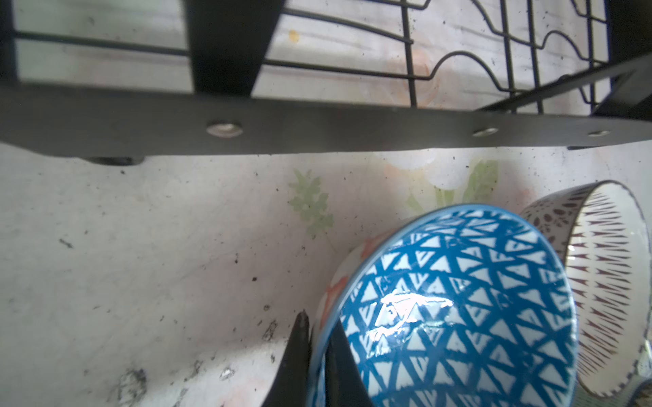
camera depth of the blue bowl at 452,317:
12.4 cm
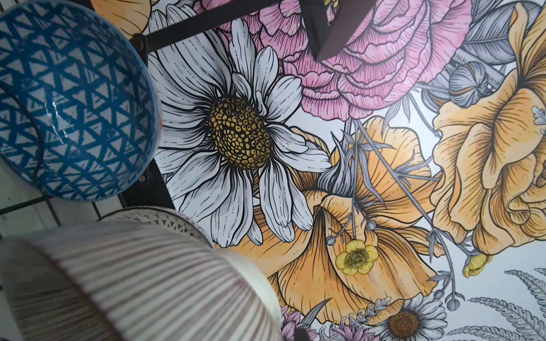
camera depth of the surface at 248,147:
37.3 cm
